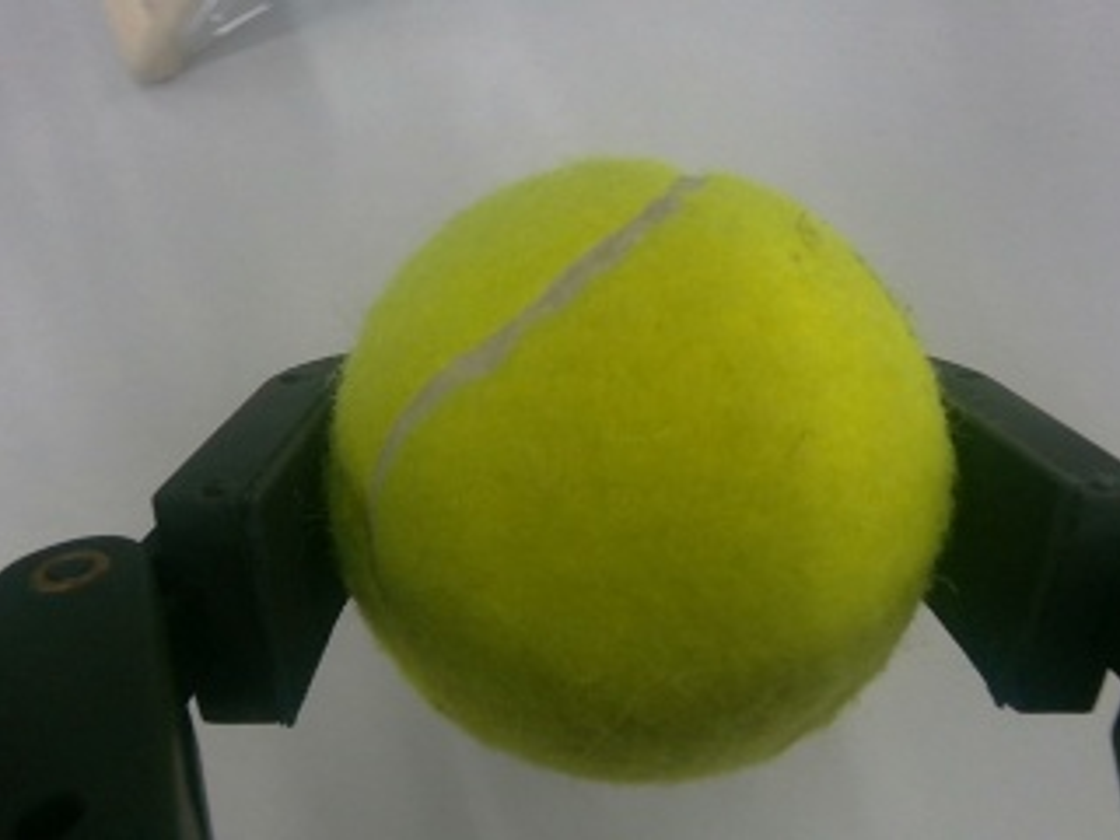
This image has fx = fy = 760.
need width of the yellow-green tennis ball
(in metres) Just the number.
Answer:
0.063
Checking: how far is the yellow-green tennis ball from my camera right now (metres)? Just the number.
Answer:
0.067
